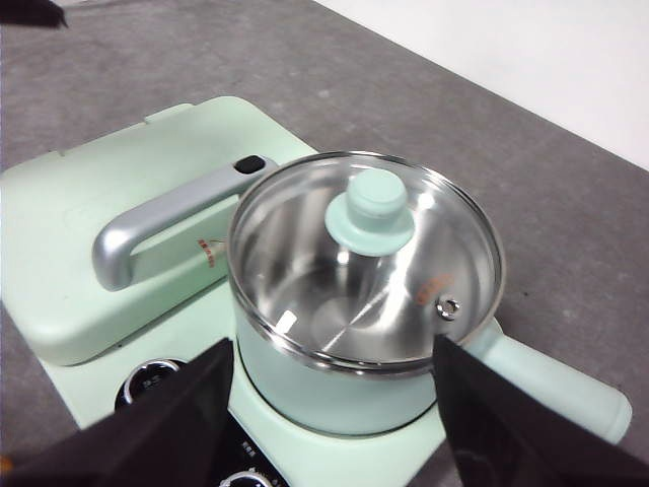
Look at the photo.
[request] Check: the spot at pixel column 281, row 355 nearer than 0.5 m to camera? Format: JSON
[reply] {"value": true}
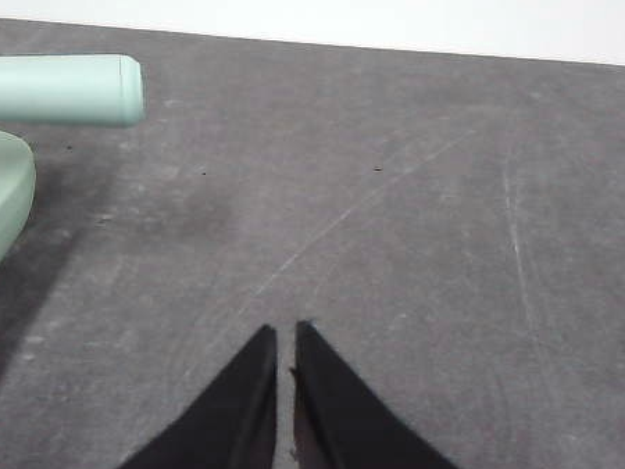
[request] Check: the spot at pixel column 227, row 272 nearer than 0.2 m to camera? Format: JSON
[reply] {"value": false}
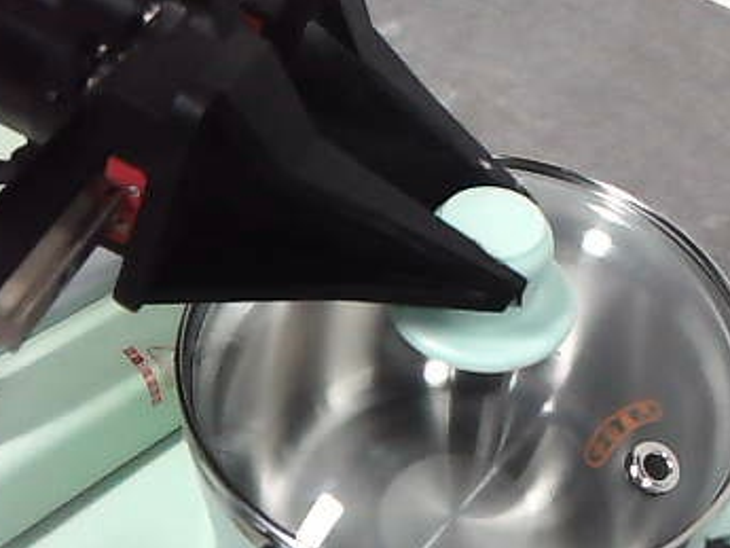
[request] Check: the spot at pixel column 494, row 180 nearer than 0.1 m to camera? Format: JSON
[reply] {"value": false}
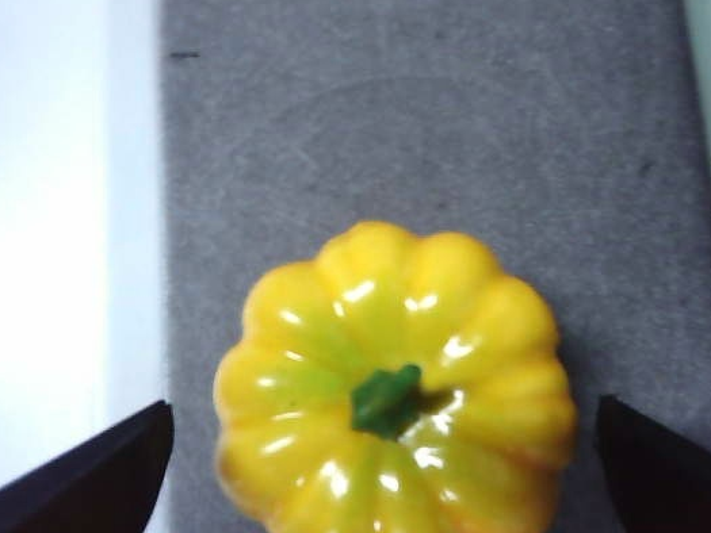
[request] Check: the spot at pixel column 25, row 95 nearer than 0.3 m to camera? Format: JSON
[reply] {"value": true}
